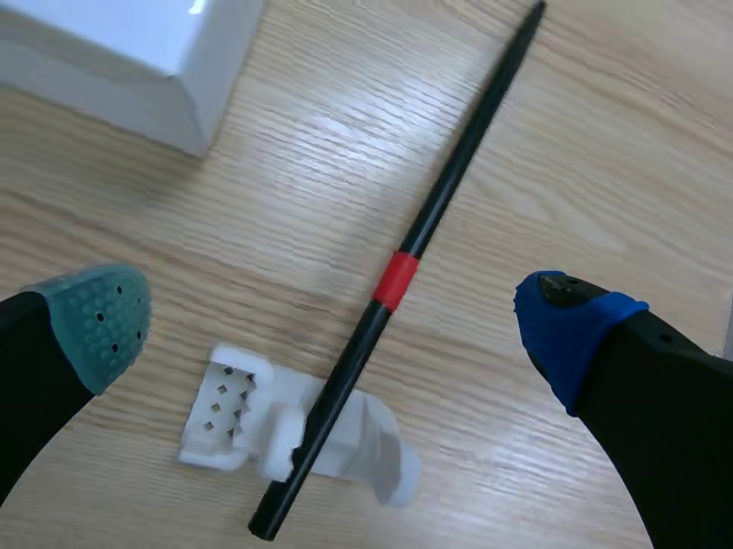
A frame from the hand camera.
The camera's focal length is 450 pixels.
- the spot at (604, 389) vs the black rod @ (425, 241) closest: the spot at (604, 389)
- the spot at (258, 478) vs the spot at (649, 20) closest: the spot at (258, 478)
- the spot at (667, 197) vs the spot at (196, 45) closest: the spot at (196, 45)
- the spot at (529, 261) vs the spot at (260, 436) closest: the spot at (260, 436)
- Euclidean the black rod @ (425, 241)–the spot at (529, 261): 7.6 cm
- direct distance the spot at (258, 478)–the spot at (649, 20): 35.3 cm
